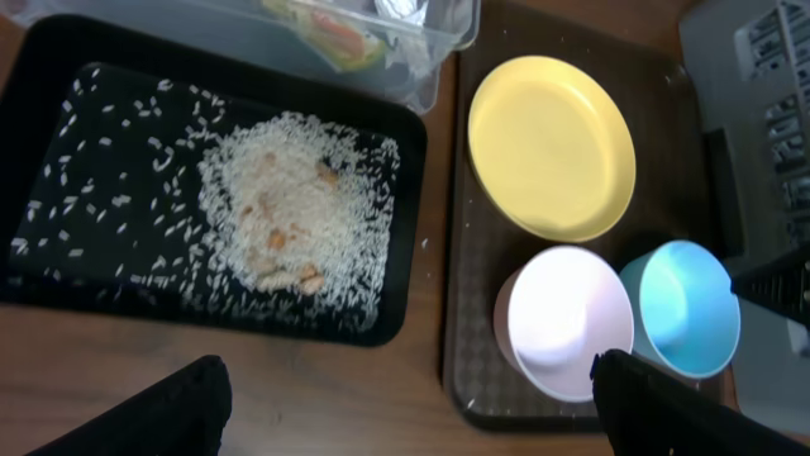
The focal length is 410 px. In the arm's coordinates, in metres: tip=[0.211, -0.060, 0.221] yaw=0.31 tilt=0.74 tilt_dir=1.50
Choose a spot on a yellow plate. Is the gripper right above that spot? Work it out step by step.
Yellow plate: at (552, 153)
Where the gripper would land: (308, 336)
Error right in the image: about 0.224 m
Error up in the image: about 0.174 m
Image right, in the arm's axes = (cos(yaw), sin(yaw)) = (cos(0.31), sin(0.31)) = (0.952, 0.305)
Image up, in the arm's axes = (-sin(yaw), cos(yaw)) = (-0.305, 0.952)
Move = error right * image right + error up * image up = 0.224 * (0.952, 0.305) + 0.174 * (-0.305, 0.952) = (0.160, 0.234) m
New position = tip + move = (0.211, -0.060) + (0.160, 0.234) = (0.371, 0.174) m
Distance to move = sqrt(0.160^2 + 0.234^2) = 0.283 m
Lined up (within 0.02 m)? 0.283 >= 0.02, so no
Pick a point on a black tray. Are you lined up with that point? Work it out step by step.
Black tray: at (74, 44)
Where the gripper would land: (308, 336)
Error right in the image: about -0.171 m
Error up in the image: about 0.192 m
Image right, in the arm's axes = (cos(yaw), sin(yaw)) = (cos(0.31), sin(0.31)) = (0.952, 0.305)
Image up, in the arm's axes = (-sin(yaw), cos(yaw)) = (-0.305, 0.952)
Move = error right * image right + error up * image up = -0.171 * (0.952, 0.305) + 0.192 * (-0.305, 0.952) = (-0.221, 0.131) m
New position = tip + move = (0.211, -0.060) + (-0.221, 0.131) = (-0.010, 0.071) m
Distance to move = sqrt((-0.221)^2 + 0.131^2) = 0.257 m
Lined up (within 0.02 m)? 0.257 >= 0.02, so no
